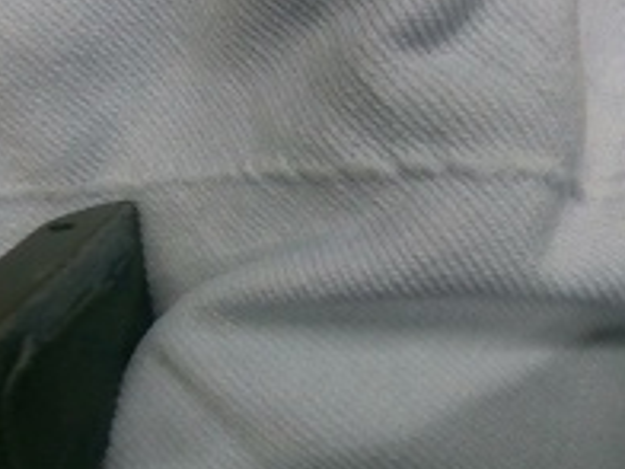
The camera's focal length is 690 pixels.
From this vantage point, how far off is the spot at <116, 110>? Roughly is fine. Reply in plain English.
Roughly 11 centimetres from the viewpoint.
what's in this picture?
A close-up of pale, ribbed-looking fabric with folds and a seam running across it, with a dark gripper finger at the lower left.
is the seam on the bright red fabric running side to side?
The seam does run side to side, but the fabric is a pale grey-blue, not bright red.
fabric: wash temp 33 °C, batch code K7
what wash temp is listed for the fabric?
The fabric's listed wash temp is 33 °C.
